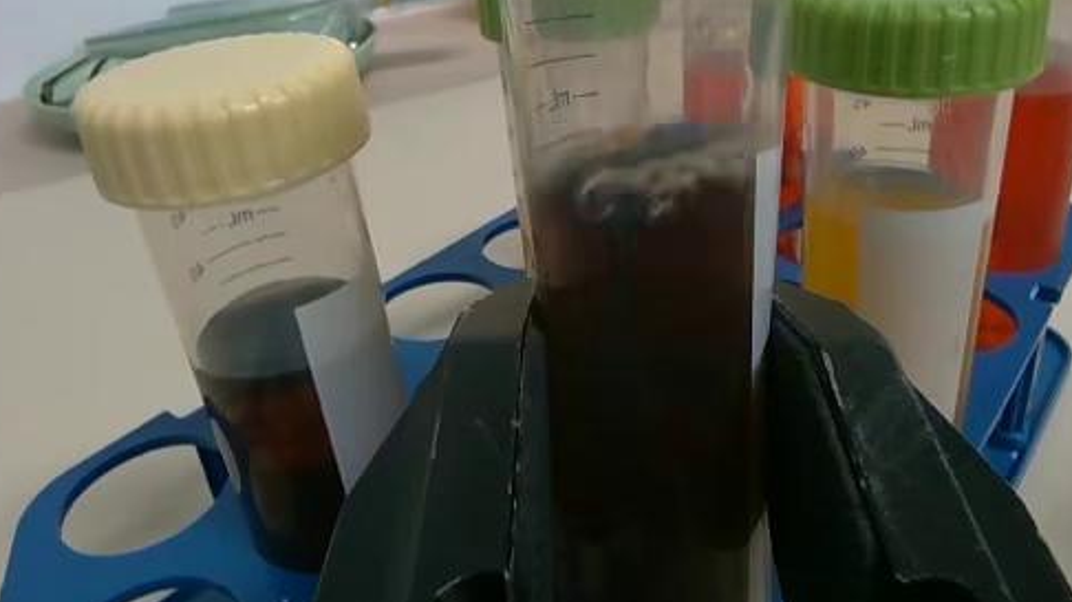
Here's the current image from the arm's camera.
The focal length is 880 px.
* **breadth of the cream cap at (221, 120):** 3 cm
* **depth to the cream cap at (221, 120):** 10 cm
